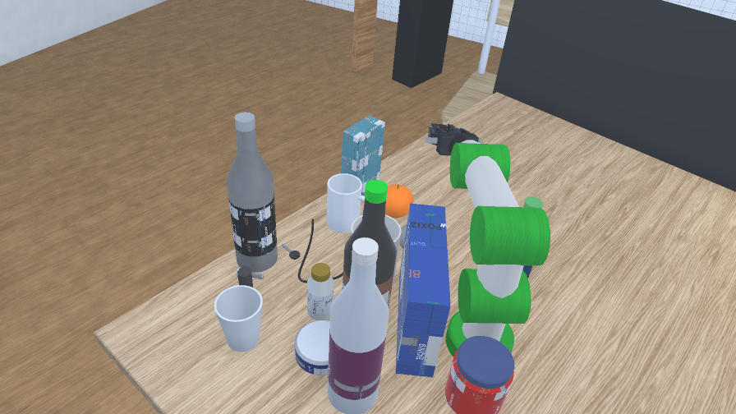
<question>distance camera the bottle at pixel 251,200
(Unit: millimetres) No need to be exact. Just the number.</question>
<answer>883</answer>
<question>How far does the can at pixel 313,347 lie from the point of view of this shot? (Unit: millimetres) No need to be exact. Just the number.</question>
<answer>829</answer>
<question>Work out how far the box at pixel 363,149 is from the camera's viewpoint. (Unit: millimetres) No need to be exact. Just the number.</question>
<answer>1079</answer>
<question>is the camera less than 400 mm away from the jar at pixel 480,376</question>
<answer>no</answer>
